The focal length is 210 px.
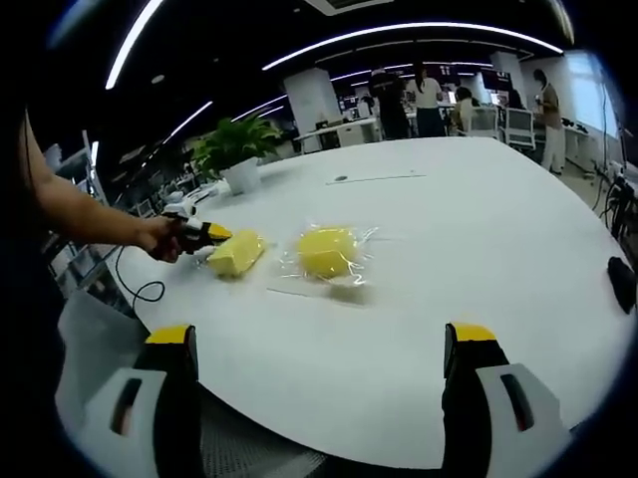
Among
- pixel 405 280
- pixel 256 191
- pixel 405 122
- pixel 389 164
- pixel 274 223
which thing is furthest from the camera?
pixel 405 122

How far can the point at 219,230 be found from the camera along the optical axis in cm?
38.2

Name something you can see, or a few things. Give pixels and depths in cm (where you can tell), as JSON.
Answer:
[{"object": "potted plant", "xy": [237, 149], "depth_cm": 73.1}, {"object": "white round table", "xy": [478, 229], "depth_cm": 26.1}, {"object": "cable", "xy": [137, 294]}]

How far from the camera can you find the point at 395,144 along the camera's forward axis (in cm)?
87.2

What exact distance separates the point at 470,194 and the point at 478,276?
0.235 metres

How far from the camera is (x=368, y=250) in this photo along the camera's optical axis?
0.992 ft

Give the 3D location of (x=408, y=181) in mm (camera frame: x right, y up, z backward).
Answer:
(216, 135, -477)

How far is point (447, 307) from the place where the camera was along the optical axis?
0.183 meters

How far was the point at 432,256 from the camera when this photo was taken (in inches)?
9.91

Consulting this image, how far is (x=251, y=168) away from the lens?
79.7 cm

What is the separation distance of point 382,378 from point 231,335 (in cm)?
18.6

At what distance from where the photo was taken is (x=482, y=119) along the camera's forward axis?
1521 mm

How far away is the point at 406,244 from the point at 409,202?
0.137m

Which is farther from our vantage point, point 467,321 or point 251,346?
point 251,346

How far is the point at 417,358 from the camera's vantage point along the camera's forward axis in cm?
15.0

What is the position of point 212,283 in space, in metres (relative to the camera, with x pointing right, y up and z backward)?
(-0.195, -0.085, -0.338)

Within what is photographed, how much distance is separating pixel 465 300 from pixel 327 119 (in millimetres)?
5273

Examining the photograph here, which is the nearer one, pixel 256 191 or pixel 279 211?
pixel 279 211
